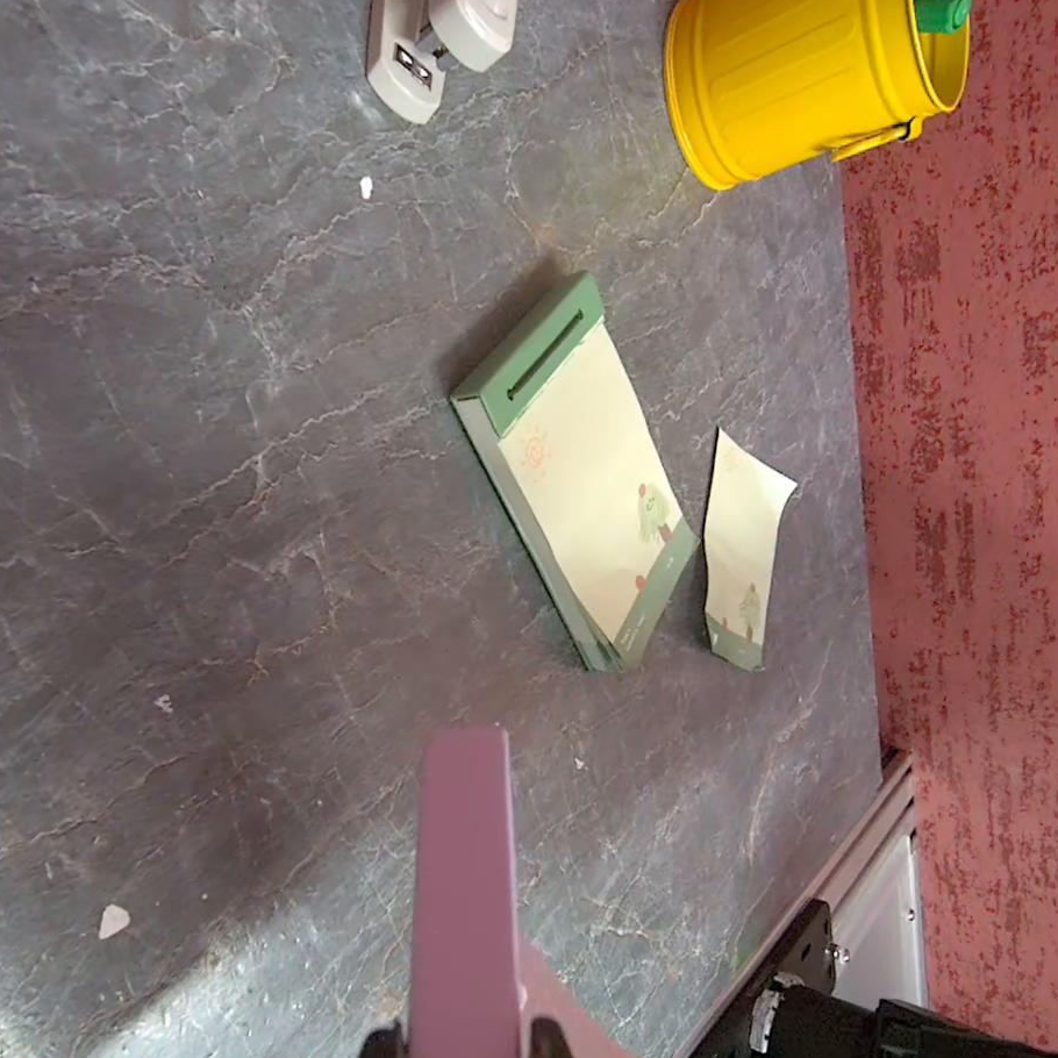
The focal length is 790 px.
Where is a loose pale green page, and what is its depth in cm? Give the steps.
Position in the image: (742, 547)
Endpoints: (721, 656), (757, 459)
Size in the image = √((757 − 721)² + (656 − 459)²) = 200 px
Actual size ≈ 11.9 cm
Distance = focal length × actual size ÷ size in the image = 790 × 11.9 ÷ 200 = 47.0 cm
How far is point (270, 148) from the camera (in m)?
0.254
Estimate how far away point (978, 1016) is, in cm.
73.5
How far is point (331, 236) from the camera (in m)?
0.271
